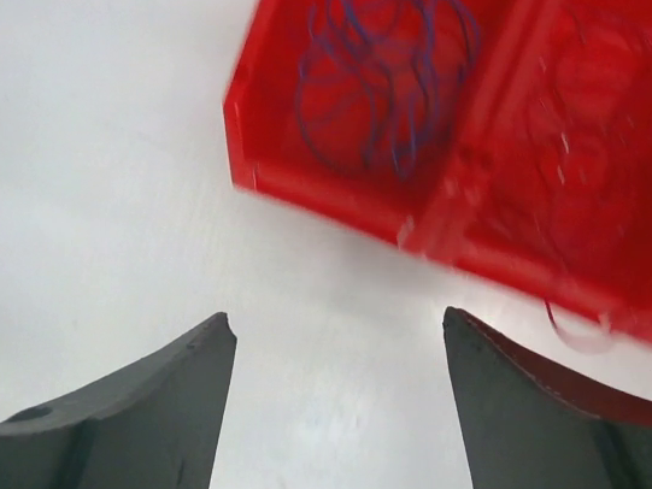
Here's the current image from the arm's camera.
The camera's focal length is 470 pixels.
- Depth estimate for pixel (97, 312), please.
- 13.1 inches
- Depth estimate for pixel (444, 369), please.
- 11.8 inches
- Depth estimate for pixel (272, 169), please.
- 10.2 inches
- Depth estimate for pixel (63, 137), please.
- 12.9 inches
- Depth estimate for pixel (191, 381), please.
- 4.2 inches
